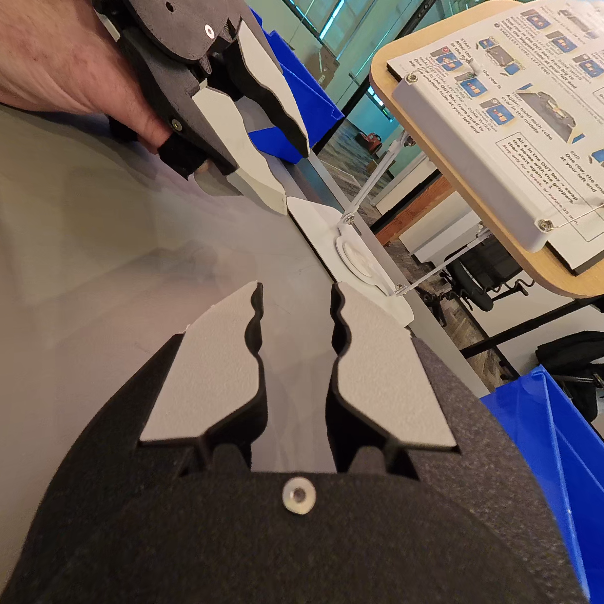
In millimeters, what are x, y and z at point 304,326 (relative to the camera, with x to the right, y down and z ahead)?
(2, 22, 240)

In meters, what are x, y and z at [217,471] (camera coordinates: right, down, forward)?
(-0.017, 0.035, 0.055)

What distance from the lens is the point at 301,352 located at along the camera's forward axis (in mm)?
219

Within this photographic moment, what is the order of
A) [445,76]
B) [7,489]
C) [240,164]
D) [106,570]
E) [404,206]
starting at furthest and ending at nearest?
[404,206] → [445,76] → [240,164] → [7,489] → [106,570]

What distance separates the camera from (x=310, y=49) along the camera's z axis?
485.1cm

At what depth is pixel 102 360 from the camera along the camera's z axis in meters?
0.13

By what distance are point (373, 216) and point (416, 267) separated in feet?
2.92

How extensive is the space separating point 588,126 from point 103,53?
1.398 ft

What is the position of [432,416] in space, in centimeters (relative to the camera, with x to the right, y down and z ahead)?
(3.2, 2.8, 6.7)

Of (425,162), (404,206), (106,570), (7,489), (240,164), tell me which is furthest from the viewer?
(425,162)

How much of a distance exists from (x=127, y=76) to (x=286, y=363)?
0.19m

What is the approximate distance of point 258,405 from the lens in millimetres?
70

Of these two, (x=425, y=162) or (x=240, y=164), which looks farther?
(x=425, y=162)

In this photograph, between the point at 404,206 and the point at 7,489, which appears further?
the point at 404,206

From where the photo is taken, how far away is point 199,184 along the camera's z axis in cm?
20.5

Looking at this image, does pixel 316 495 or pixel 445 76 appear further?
pixel 445 76

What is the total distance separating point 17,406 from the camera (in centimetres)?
10.0

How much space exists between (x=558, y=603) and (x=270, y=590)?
44 millimetres

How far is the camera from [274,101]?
200 millimetres

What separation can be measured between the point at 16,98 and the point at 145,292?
0.462 feet

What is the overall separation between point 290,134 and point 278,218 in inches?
4.29

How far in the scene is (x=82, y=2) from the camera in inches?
5.24

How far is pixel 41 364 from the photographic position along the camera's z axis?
11.2 centimetres
